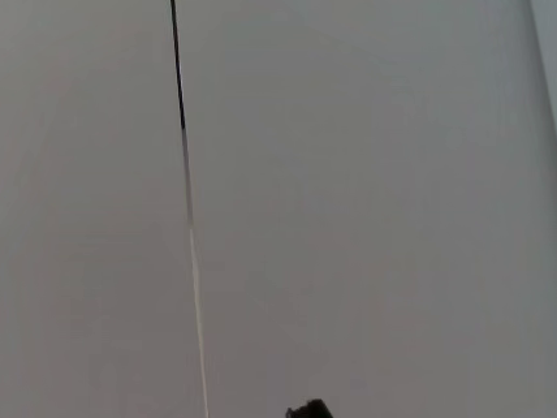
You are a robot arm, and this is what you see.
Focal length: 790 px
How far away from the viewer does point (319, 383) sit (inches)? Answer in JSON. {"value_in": 24.4}
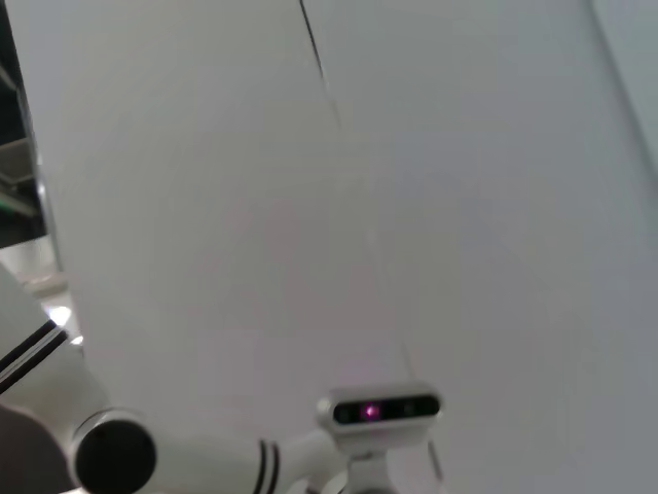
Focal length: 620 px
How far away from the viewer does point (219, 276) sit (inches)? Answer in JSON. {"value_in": 33.4}
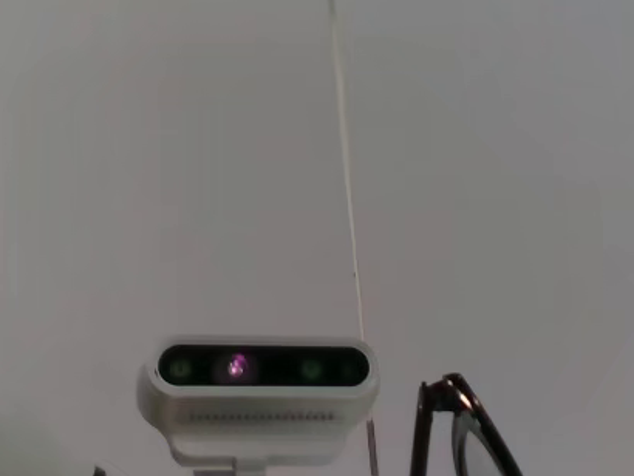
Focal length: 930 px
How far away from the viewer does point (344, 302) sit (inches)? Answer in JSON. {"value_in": 31.4}
